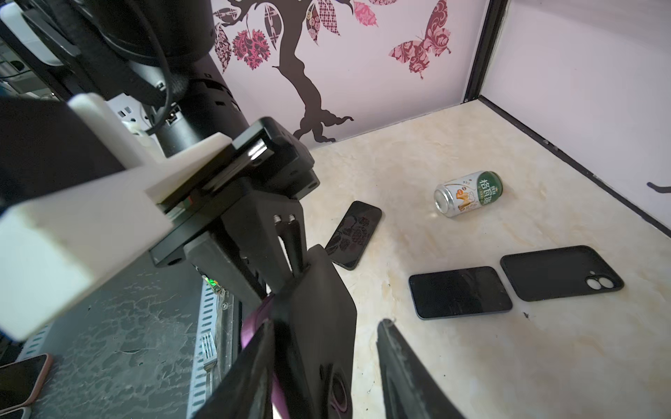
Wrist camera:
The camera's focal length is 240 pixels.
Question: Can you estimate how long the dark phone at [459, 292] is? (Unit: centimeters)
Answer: It comes to about 14.7 cm.

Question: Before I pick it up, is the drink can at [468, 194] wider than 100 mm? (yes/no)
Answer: no

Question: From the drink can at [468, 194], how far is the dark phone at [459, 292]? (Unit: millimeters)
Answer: The distance is about 172 mm.

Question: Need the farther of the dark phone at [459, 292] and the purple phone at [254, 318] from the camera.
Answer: My answer is the dark phone.

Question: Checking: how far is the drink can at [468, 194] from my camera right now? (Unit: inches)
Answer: Roughly 17.7 in.

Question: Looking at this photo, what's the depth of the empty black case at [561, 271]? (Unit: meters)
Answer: About 0.388 m from the camera.

